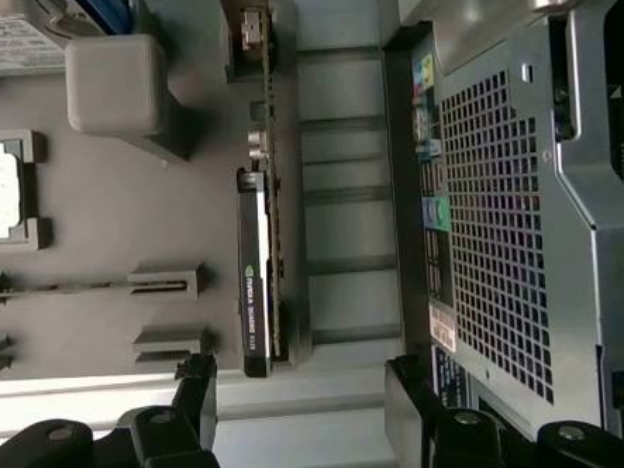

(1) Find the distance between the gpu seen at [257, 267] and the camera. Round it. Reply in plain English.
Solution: Close to 23 cm.
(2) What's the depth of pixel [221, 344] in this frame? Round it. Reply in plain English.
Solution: I'd say 31 cm.
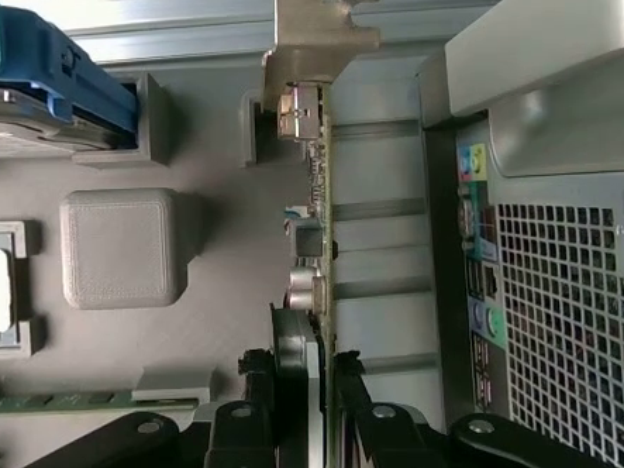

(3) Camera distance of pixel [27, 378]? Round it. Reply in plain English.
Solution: Its depth is about 27 cm.
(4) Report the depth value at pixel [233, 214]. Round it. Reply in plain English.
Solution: Somewhere near 27 cm.
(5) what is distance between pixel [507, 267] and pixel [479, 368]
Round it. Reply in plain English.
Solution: That's roughly 7 cm.
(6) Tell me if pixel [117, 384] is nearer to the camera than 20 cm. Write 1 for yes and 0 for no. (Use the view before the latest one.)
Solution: 0
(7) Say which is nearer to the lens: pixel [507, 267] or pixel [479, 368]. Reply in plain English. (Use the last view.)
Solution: Pixel [507, 267], by the look of it.
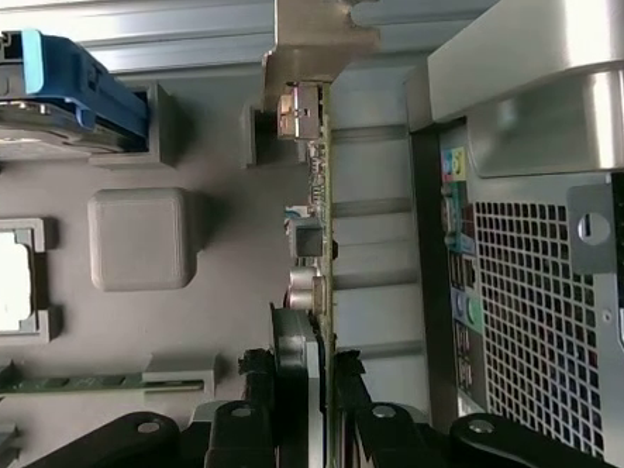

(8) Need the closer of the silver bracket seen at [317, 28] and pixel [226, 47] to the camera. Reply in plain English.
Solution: The silver bracket seen at [317, 28] is the nearer one.
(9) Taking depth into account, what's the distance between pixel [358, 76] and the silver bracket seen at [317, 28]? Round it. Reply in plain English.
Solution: roughly 18 cm
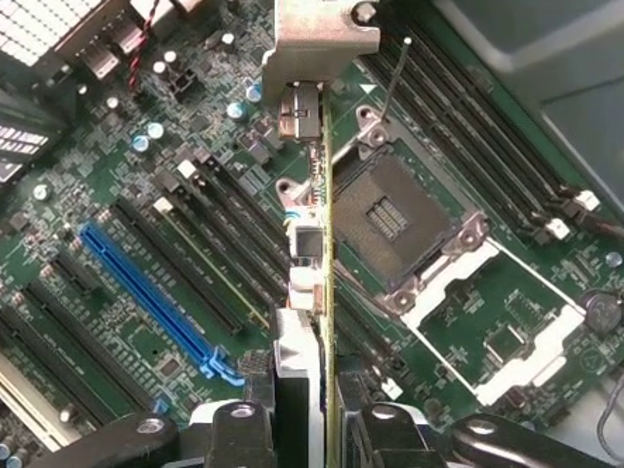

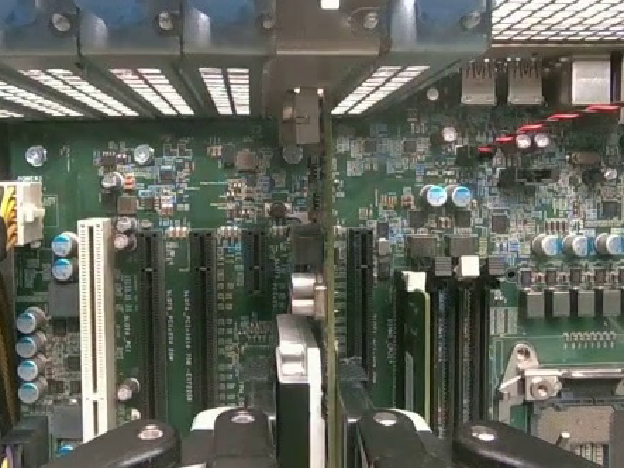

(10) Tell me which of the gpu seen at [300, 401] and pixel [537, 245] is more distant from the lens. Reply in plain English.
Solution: Farther: pixel [537, 245]
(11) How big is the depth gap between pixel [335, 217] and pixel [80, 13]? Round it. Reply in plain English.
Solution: by 12 cm
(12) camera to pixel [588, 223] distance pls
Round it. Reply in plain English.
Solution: It's roughly 23 cm from the lens.
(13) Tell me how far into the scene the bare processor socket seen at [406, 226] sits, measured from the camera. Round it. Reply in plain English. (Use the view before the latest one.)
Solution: I'd say 29 cm.
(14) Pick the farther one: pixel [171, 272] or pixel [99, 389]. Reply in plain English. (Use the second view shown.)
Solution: That would be pixel [99, 389].
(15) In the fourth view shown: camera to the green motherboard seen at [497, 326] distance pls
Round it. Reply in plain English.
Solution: Somewhere near 30 cm.
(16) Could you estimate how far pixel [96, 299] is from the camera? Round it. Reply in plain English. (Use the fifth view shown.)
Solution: Roughly 20 cm.
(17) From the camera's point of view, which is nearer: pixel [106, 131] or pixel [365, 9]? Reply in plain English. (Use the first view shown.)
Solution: Pixel [106, 131] is nearer the lens.
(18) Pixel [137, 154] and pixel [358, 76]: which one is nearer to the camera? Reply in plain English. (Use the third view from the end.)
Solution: It's pixel [137, 154].
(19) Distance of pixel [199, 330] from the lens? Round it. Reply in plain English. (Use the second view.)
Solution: I'd estimate 27 cm.
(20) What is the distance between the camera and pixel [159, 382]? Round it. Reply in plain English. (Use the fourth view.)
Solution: Somewhere near 29 cm.
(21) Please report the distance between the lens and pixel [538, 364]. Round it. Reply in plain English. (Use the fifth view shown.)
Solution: It's about 23 cm away.
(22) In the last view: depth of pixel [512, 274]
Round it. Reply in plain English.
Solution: The depth is 23 cm.
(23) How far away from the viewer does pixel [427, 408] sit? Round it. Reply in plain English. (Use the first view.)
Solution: Its depth is about 12 cm.
